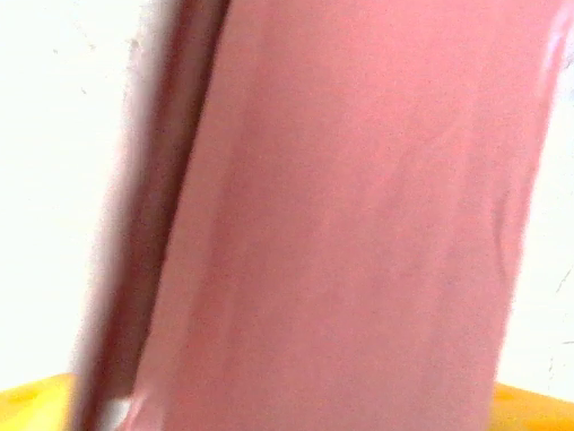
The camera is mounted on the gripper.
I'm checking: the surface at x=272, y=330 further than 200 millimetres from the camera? No
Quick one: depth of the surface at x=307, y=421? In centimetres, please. 7.0 centimetres
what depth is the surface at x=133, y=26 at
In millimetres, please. 165 millimetres
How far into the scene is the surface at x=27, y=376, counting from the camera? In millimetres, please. 180 millimetres
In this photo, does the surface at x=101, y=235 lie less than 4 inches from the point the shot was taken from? No
